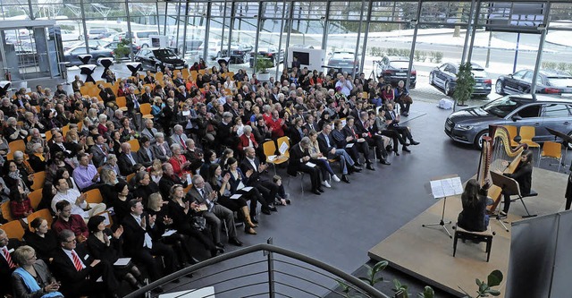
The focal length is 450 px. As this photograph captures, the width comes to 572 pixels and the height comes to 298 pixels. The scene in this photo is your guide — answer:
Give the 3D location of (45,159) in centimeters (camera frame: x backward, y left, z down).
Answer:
(-841, 454, 20)

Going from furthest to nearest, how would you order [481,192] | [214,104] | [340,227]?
[214,104], [340,227], [481,192]

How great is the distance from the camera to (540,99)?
37.0 ft

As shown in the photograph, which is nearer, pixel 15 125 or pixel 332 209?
pixel 332 209

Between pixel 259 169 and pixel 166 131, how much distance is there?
4.56 meters

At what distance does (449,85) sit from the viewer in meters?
16.2

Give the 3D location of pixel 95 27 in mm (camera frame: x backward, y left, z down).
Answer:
(-22859, 9787, -6235)

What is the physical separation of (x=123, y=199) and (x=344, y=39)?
44.2ft

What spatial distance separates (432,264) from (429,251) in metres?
0.32

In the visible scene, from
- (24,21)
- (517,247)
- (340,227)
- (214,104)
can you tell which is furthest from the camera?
(24,21)

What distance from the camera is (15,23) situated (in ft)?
61.5

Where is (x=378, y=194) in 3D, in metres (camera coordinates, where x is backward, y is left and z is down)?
(-8.96, -1.86, 0.92)

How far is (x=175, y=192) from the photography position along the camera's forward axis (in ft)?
21.3

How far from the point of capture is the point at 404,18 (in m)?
16.3

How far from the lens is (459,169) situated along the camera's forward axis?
1026 centimetres

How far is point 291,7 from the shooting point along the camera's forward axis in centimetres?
1903

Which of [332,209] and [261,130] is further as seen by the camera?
[261,130]

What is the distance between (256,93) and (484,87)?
813 centimetres

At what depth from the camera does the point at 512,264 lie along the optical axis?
4086 millimetres

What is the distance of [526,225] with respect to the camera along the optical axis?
377cm

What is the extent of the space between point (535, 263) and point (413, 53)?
13797mm

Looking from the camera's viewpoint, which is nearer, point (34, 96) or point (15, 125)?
point (15, 125)

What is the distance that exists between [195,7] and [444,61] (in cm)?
1300
